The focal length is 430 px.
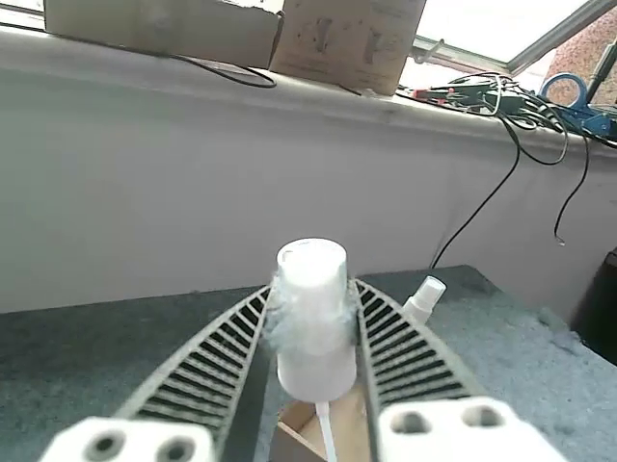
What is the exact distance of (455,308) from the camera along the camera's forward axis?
68.0 cm

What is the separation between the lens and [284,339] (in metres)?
0.12

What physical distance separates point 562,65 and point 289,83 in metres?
1.48

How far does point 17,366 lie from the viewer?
389 millimetres

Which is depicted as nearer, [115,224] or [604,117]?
[115,224]

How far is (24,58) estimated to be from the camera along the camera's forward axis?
371mm

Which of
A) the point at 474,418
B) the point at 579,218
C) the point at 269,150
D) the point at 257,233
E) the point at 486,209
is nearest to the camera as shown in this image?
the point at 474,418

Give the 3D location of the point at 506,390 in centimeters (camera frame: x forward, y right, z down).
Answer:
(51.4, 23.4, 18.9)

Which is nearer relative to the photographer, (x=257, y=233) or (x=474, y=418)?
(x=474, y=418)

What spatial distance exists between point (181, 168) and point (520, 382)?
0.48 m

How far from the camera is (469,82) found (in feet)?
2.62

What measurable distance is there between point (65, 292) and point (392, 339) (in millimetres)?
489

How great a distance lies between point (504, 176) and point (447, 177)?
146mm

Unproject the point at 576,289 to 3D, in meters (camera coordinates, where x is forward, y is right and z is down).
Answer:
(1.140, 0.699, 0.154)

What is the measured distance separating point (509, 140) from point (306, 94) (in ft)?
1.36

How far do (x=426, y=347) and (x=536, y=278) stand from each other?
1.05 m

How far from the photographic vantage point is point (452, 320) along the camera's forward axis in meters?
0.64

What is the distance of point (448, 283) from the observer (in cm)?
76.1

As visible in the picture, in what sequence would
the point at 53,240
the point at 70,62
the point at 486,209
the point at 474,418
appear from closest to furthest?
the point at 474,418, the point at 70,62, the point at 53,240, the point at 486,209

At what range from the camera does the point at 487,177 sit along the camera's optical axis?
0.76 meters

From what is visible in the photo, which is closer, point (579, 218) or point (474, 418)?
point (474, 418)

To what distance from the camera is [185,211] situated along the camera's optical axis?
51.6cm

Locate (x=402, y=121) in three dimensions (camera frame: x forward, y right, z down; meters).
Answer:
(0.611, 0.132, -0.152)
